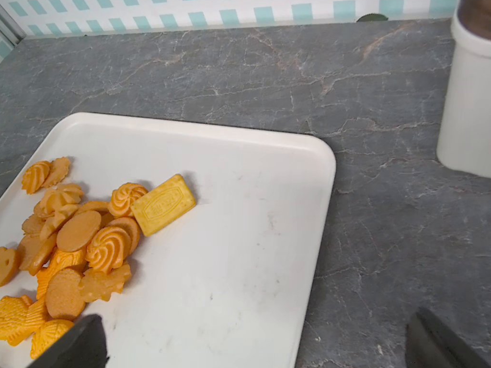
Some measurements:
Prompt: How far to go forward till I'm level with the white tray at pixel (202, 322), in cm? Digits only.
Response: 11.3

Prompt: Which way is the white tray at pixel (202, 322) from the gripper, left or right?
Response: left

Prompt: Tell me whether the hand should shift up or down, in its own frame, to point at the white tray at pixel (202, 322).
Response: down

